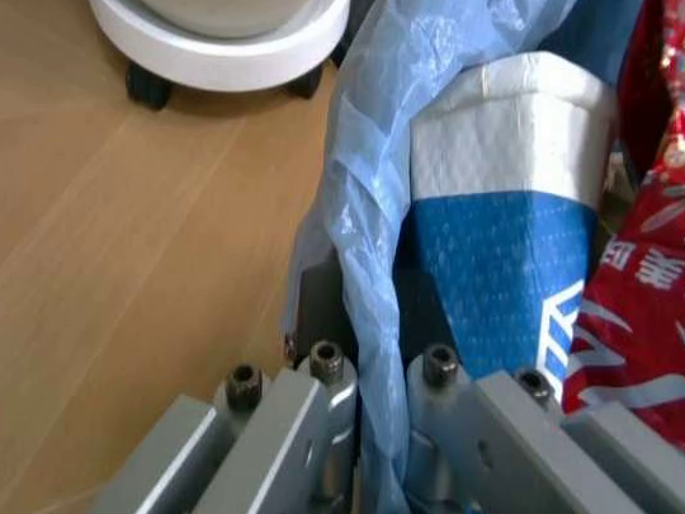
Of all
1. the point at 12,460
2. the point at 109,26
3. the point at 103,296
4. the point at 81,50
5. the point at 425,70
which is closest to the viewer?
the point at 425,70

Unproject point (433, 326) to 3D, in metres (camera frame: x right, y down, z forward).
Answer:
(0.023, 0.013, 0.105)

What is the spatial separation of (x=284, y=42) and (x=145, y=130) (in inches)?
8.84

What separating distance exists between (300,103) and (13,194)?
0.41 meters

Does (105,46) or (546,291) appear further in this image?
(105,46)

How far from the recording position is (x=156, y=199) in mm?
539

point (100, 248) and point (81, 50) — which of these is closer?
point (100, 248)

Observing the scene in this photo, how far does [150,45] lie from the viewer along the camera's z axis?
1.718ft

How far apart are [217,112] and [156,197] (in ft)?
0.48

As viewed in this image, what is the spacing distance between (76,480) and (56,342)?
11.9cm

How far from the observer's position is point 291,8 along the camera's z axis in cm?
53.8

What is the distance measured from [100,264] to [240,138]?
23.3 centimetres

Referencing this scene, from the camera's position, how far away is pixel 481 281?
0.13m

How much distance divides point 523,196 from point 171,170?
533 mm

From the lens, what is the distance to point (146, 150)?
57.1 cm

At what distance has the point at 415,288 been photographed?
114 mm

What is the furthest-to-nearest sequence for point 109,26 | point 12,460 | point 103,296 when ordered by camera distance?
1. point 109,26
2. point 103,296
3. point 12,460

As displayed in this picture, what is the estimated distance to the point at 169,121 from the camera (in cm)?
60.0

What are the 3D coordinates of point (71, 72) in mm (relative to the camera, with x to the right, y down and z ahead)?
(-411, -209, 605)

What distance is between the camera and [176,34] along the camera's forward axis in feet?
1.71

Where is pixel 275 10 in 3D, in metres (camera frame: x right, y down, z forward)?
(-0.086, -0.238, 0.527)

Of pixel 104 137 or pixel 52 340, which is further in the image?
pixel 104 137

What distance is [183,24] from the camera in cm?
51.6
